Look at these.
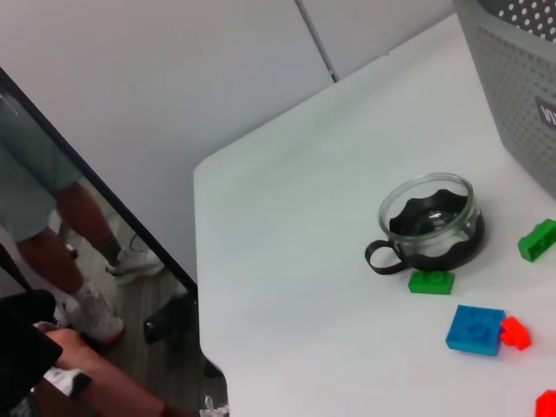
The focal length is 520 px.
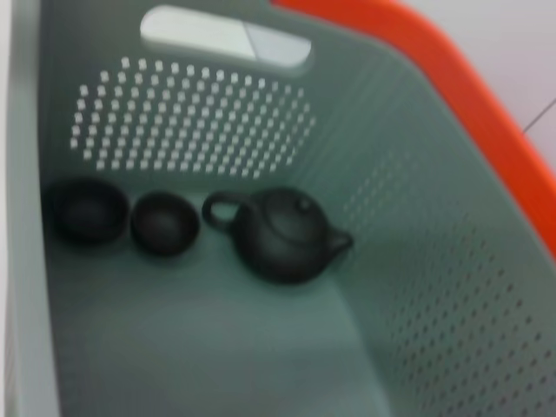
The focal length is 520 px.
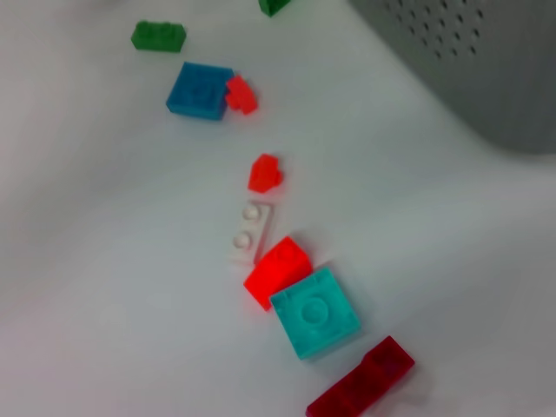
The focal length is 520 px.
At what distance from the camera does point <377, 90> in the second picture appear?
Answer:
Along the camera's viewing axis, point <377, 90> in the second picture is 36.7 cm out.
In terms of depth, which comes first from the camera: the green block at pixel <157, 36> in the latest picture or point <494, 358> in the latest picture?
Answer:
Checking the green block at pixel <157, 36> in the latest picture against point <494, 358> in the latest picture, the one with less depth is point <494, 358> in the latest picture.
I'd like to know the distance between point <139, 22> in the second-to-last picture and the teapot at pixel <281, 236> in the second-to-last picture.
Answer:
Point <139, 22> in the second-to-last picture and the teapot at pixel <281, 236> in the second-to-last picture sit about 17.0 cm from each other.
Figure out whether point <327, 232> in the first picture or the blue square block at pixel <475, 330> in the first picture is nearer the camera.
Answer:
Comparing the blue square block at pixel <475, 330> in the first picture and point <327, 232> in the first picture, the smaller distance from the camera belongs to the blue square block at pixel <475, 330> in the first picture.
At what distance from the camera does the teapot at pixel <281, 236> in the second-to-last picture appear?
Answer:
The camera is separated from the teapot at pixel <281, 236> in the second-to-last picture by 37.8 cm.
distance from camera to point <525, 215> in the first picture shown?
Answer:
The camera sees point <525, 215> in the first picture shown at a depth of 42.1 cm.
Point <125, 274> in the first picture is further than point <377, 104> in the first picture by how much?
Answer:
Behind point <377, 104> in the first picture, at a greater camera distance, sits point <125, 274> in the first picture, by 143.8 cm.
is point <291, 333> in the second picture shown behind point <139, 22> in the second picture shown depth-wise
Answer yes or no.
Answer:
Yes
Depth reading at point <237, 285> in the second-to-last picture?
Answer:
The camera sees point <237, 285> in the second-to-last picture at a depth of 39.1 cm.
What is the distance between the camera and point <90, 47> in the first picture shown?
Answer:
The estimated depth of point <90, 47> in the first picture shown from the camera is 69.4 cm.
